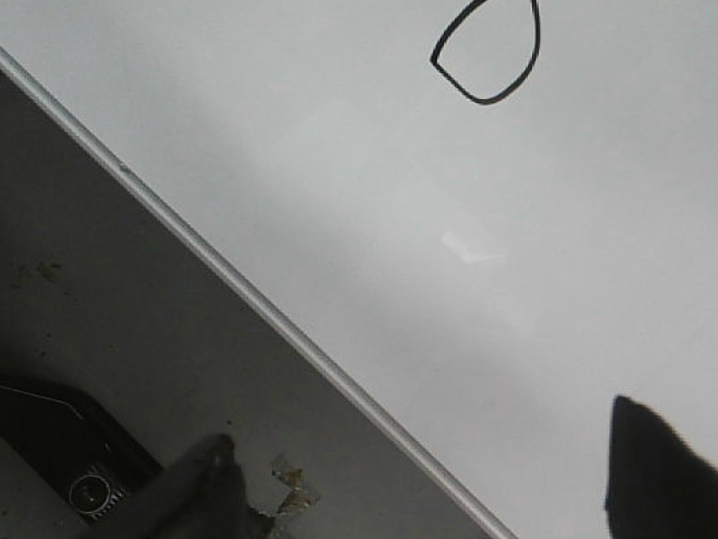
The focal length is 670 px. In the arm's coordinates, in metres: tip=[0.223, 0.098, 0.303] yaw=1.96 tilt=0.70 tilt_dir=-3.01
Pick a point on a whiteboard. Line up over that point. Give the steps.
Whiteboard: at (631, 228)
Going straight down, the gripper lands at: (299, 513)
Offset right in the image ≈ 0.138 m
Offset up in the image ≈ 0.128 m
Image right, in the arm's axes = (cos(yaw), sin(yaw)) = (cos(1.96), sin(1.96)) = (-0.379, 0.925)
Image up, in the arm's axes = (-sin(yaw), cos(yaw)) = (-0.925, -0.379)
Move = offset right * image right + offset up * image up = 0.138 * (-0.379, 0.925) + 0.128 * (-0.925, -0.379) = (-0.171, 0.079) m
Goal = tip + move = (0.223, 0.098) + (-0.171, 0.079) = (0.052, 0.177) m
Length of the move = sqrt((-0.171)^2 + 0.079^2) = 0.188 m
Lined up before moving (within 0.02 m)? 0.188 >= 0.02, so no
